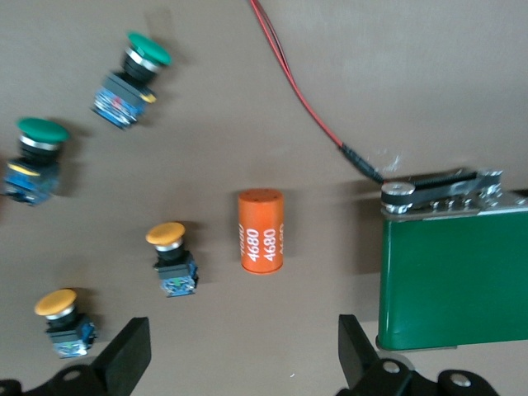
If one person said the green-capped button located at 145,47 is left of the yellow-orange-capped button located at 52,304 and another said the yellow-orange-capped button located at 52,304 is left of the green-capped button located at 145,47, which claim would be right, the second claim or the first claim?

the second claim

To help a person at the camera spot the green-capped button located at 145,47, should I tell them it's left or right of the printed orange cylinder located at 261,205?

left

If the yellow-capped button located at 163,234 is dragged toward the yellow-orange-capped button located at 52,304, which side of the yellow-capped button located at 163,234 leads, right or left?

left

After flipping this image so left swaps with right, is the yellow-capped button located at 163,234 on the right or left?

right

